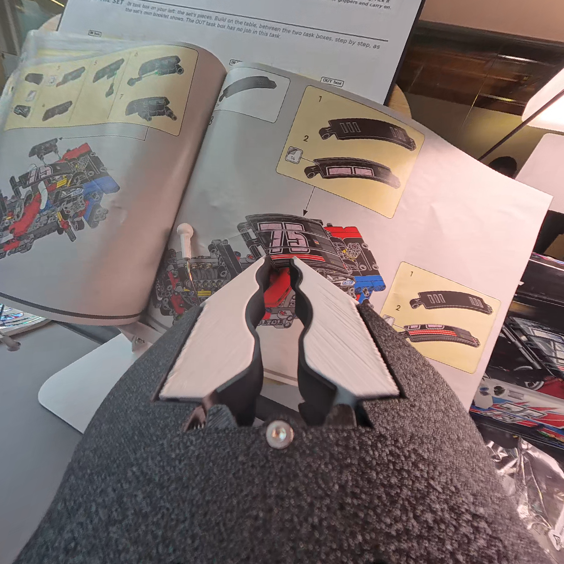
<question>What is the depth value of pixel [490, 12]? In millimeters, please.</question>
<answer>2143 mm.</answer>
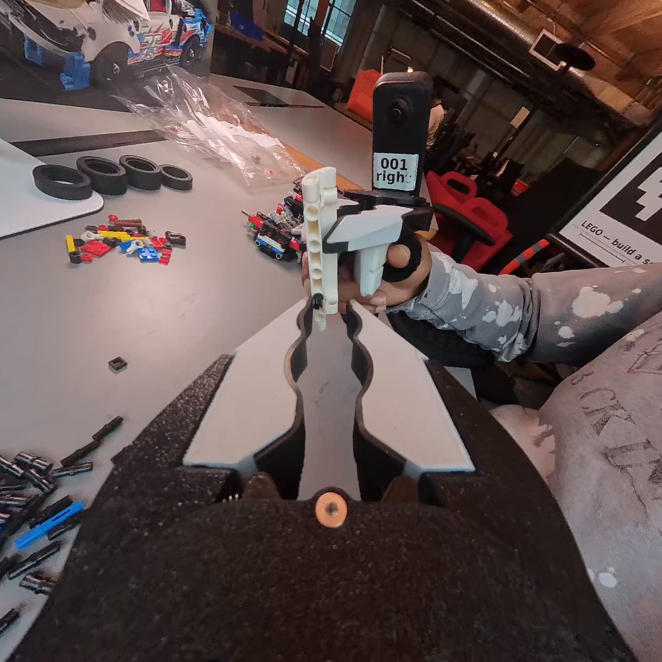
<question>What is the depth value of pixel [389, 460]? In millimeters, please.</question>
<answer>67 mm.</answer>
